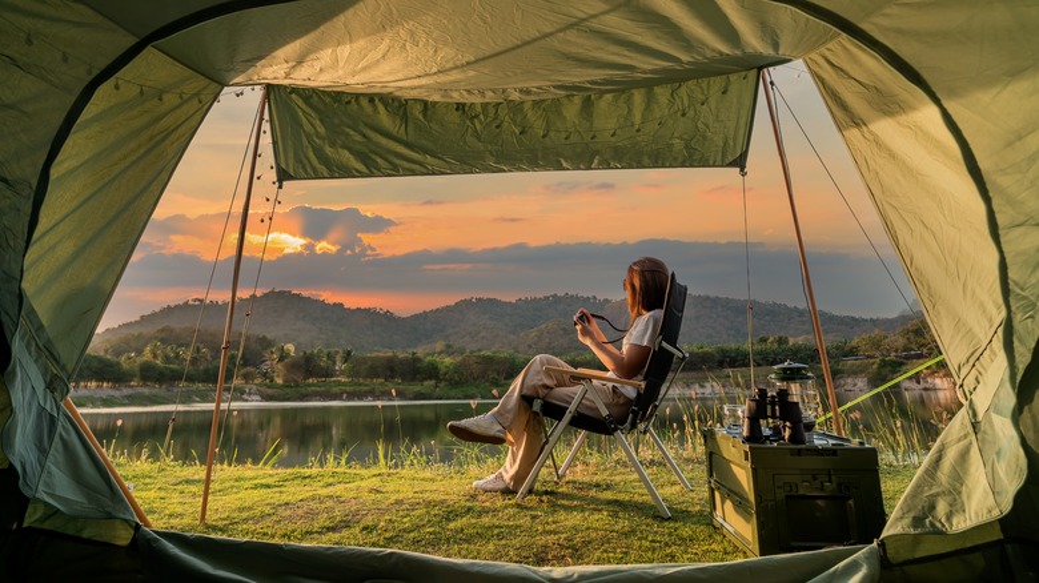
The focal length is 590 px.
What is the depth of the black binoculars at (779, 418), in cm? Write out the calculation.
Edge pixels: (742, 431), (806, 431)
Actual span ~ 21.5 cm
Span in the image = 806 - 742 = 64 px
Distance from the camera = focal length * actual span / span in the image = 590 * 21.5 / 64 = 198.2 cm
